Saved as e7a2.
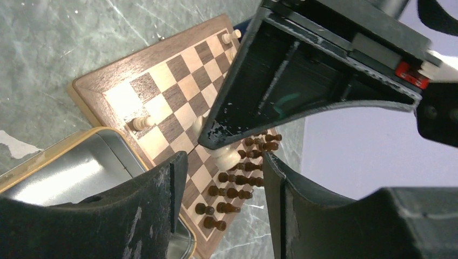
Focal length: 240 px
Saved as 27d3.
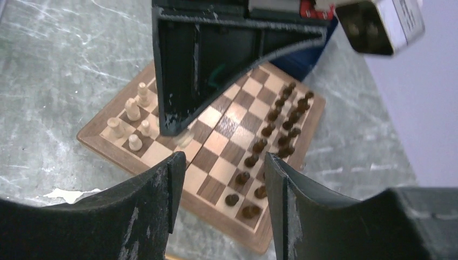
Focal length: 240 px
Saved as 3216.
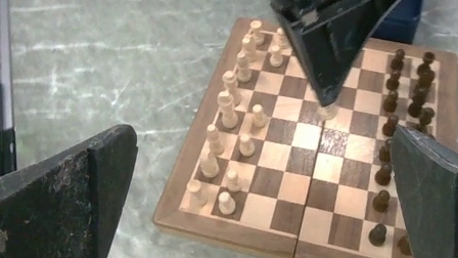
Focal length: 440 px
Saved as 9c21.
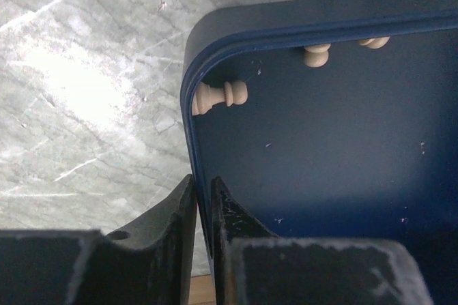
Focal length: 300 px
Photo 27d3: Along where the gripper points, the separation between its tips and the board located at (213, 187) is 6.2 centimetres.
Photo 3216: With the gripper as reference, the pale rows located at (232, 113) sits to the left.
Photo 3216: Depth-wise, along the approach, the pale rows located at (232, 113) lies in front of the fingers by 20.1 centimetres.
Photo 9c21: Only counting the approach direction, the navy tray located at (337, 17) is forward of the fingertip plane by 1.7 centimetres.
